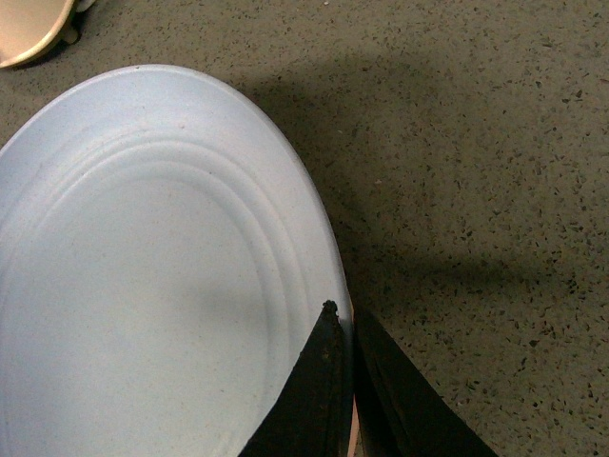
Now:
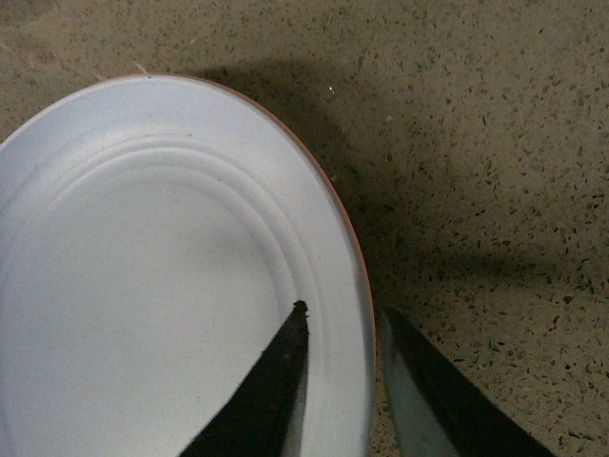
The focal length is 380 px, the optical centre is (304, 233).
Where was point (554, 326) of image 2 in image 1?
[522, 366]
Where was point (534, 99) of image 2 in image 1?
[500, 168]
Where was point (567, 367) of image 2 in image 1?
[535, 404]
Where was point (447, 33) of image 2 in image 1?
[427, 111]
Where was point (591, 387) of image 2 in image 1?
[556, 423]
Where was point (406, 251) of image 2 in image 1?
[393, 298]
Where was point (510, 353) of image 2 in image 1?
[485, 391]
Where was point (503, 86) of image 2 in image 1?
[474, 156]
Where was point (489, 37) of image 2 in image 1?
[462, 115]
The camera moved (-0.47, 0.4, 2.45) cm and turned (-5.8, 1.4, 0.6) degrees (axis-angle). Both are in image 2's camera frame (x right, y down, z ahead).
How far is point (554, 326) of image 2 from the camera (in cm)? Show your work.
Match in image 1: (522, 366)
Lens distortion: small
With the camera's turn undone = (522, 366) rotated by (5.8, -1.4, -0.6) degrees = (505, 321)
Disparity in x = 505 - 554 = -49 px
Pixels from centre = 505 - 304 = 201 px
Depth = (focal length × move right - pixels from centre × move ahead) / disparity = (380 × (-0.47) - 201 × 2.45) / (-49) = (-178.6 - 492.45) / (-49) = -671.05 / (-49) = 13.7 cm
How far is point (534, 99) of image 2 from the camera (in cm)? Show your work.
Match in image 1: (500, 168)
Lens distortion: small
With the camera's turn undone = (500, 168) rotated by (5.8, -1.4, -0.6) degrees = (492, 127)
Disparity in x = 492 - 534 = -42 px
Pixels from centre = 492 - 304 = 188 px
Depth = (focal length × move right - pixels from centre × move ahead) / disparity = (380 × (-0.47) - 188 × 2.45) / (-42) = (-178.6 - 460.6) / (-42) = -639.2 / (-42) = 15.2 cm
